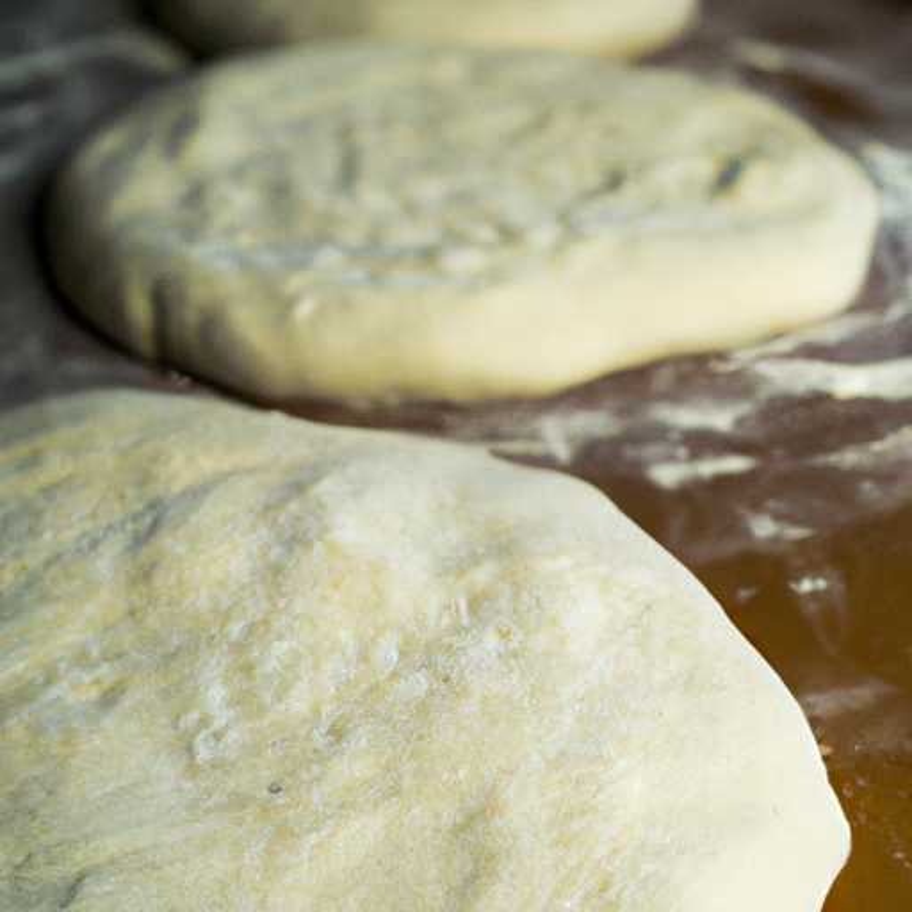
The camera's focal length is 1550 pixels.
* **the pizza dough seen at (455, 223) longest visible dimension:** 0.200 metres
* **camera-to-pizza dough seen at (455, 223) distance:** 0.373 metres
